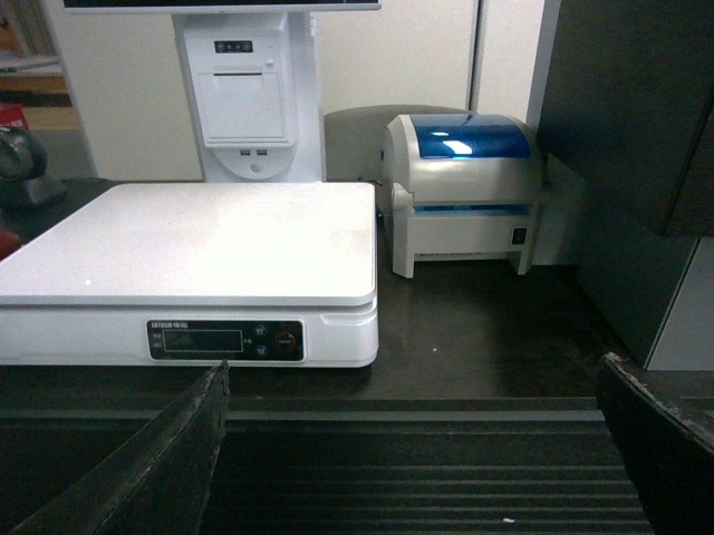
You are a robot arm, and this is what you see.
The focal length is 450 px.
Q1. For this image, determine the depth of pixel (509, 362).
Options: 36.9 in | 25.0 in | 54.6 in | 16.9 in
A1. 16.9 in

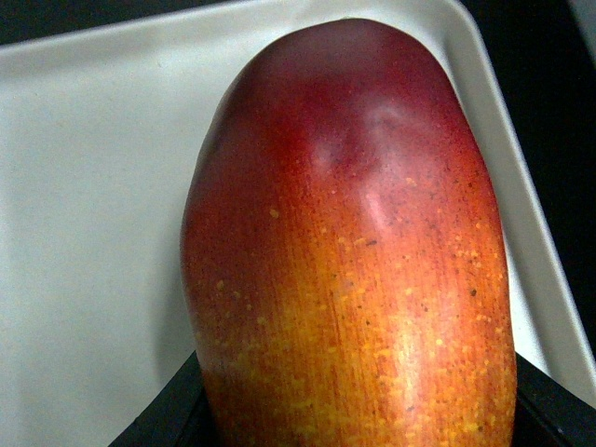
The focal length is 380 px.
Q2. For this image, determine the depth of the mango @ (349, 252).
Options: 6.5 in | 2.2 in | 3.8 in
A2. 2.2 in

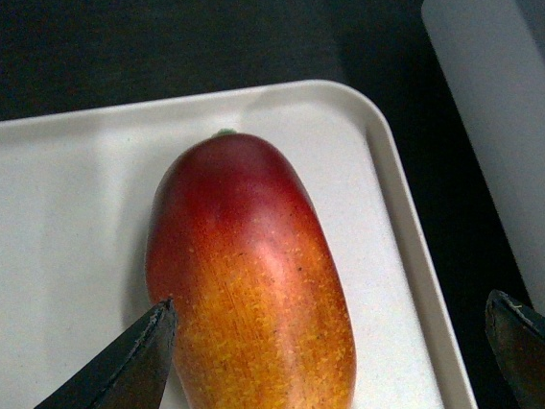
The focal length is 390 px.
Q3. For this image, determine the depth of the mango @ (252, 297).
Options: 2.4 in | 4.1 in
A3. 4.1 in

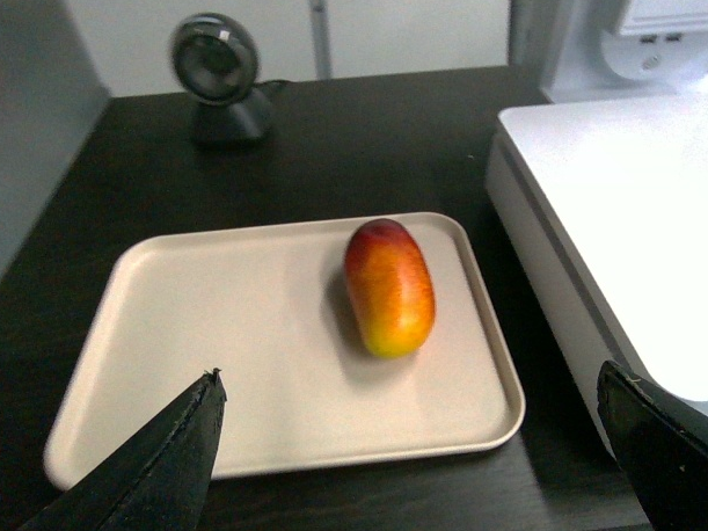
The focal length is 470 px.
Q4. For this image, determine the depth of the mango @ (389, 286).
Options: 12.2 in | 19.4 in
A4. 12.2 in

